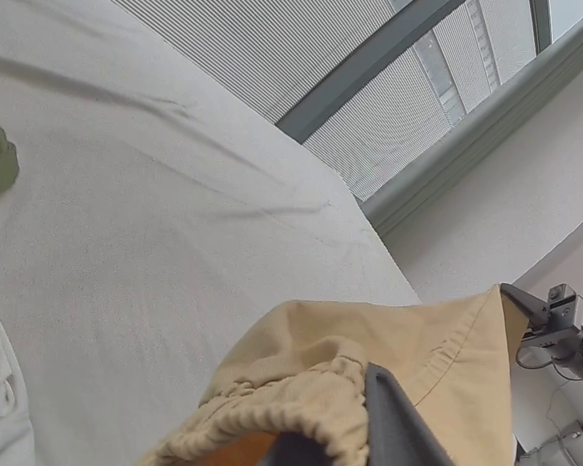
Tell me the distance from the viewpoint to the point at [356, 265]. Report lengths in cm.
89.0 centimetres
depth of the point at [110, 351]
Report lengths in cm.
25.5 centimetres
I'd like to know the distance between the point at [143, 27] and the point at [219, 93]. Report lengths in cm.
30.3 centimetres
Find the depth of the point at [555, 265]. Report lengths in cm.
190.1 centimetres
Of the two, the point at [143, 27] and the point at [549, 179], which one is farther back?
The point at [549, 179]
